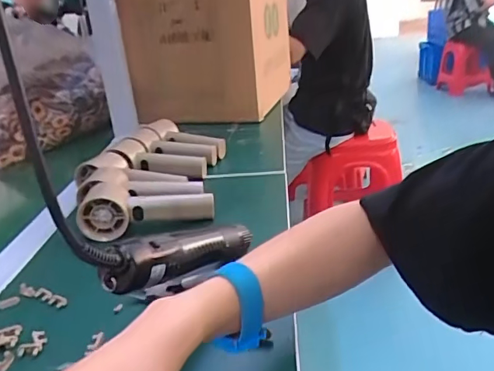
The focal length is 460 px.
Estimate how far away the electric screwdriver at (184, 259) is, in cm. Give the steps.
Edges: (99, 277), (250, 230)
Physical size parallel to the image plane ≈ 14.2 cm
Apparent size = sqrt((250 - 99)^2 + (277 - 230)^2) = 158 px
Distance = focal length * physical size / apparent size = 460 * 14.2 / 158 = 41.3 cm
